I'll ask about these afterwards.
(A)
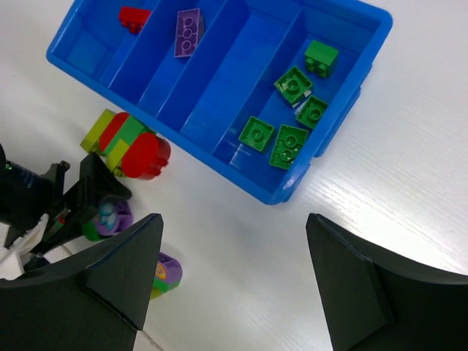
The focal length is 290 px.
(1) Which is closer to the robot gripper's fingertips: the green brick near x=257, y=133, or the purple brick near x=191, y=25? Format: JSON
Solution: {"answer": "green brick"}
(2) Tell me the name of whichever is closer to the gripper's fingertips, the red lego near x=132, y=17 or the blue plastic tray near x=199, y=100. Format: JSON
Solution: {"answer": "blue plastic tray"}
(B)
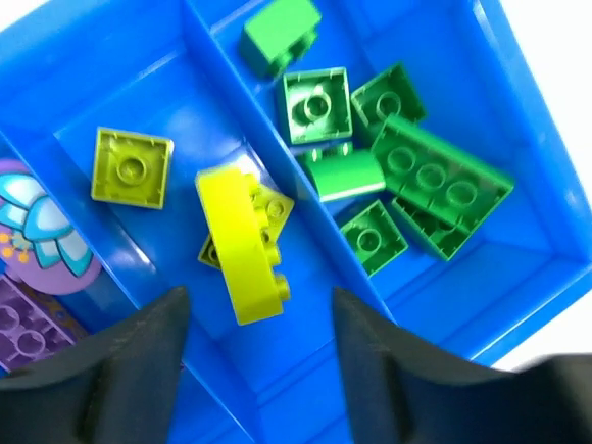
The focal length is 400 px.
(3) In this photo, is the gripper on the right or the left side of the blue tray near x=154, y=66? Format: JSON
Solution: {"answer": "right"}
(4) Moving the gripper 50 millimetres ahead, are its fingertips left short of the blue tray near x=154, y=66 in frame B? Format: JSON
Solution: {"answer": true}
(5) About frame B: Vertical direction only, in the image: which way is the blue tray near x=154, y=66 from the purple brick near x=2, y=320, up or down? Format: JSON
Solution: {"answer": "up"}
